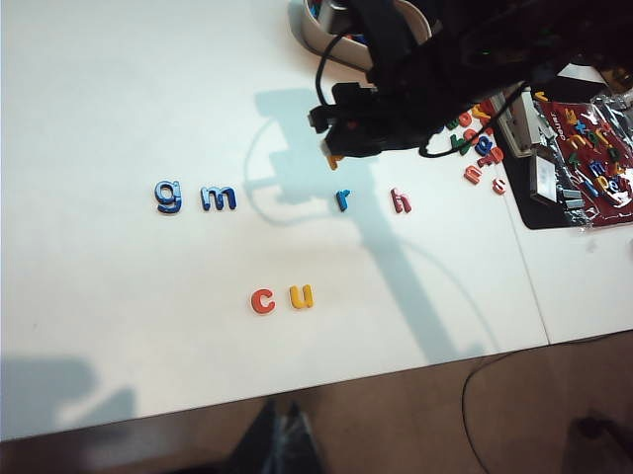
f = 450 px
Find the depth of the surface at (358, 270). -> Around 50.3 cm
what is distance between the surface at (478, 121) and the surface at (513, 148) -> Around 6.7 cm
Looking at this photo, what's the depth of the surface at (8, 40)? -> Around 42.8 cm
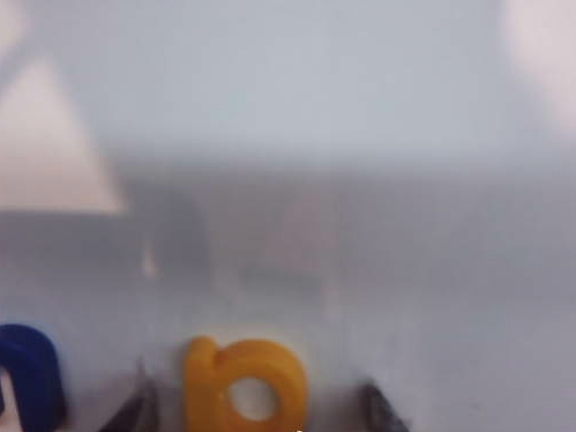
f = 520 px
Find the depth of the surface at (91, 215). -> Around 9.2 cm
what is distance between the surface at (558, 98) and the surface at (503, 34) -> Around 1.3 cm
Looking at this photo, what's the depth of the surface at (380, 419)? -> Around 8.8 cm
